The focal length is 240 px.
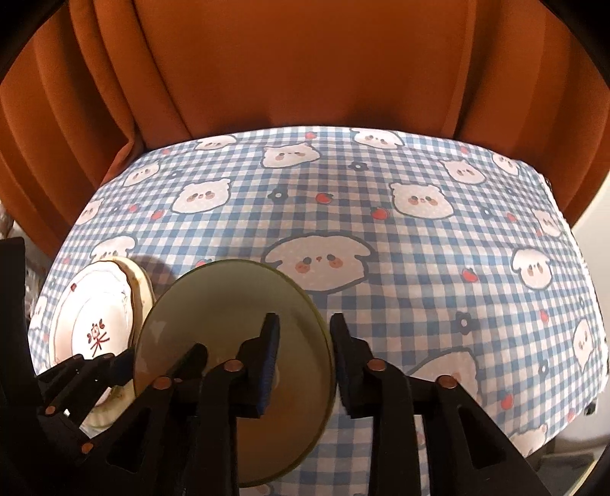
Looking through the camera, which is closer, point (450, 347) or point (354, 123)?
point (450, 347)

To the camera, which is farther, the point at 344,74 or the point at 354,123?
the point at 354,123

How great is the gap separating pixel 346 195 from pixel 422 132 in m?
0.287

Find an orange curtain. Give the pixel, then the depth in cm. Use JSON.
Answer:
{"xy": [305, 76], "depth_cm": 33.8}

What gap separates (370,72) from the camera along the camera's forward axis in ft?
1.042

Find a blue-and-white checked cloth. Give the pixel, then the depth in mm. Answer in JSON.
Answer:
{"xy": [419, 268], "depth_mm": 246}

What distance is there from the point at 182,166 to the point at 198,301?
0.374 m

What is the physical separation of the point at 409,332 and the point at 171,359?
0.208 metres

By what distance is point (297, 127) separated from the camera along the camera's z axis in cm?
42.8

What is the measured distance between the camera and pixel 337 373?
0.089 m

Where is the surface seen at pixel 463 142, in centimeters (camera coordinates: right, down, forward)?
(37.2, -27.6, 39.7)

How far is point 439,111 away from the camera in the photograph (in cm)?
34.8

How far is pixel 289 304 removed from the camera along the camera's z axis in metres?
0.124

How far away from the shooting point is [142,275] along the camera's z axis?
0.208m

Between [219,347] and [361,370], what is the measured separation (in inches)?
4.17

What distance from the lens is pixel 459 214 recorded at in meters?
0.291

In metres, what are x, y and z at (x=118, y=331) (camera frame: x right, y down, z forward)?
(-0.199, 0.075, 0.187)

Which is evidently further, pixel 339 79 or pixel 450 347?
pixel 339 79

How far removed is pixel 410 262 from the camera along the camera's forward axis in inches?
9.86
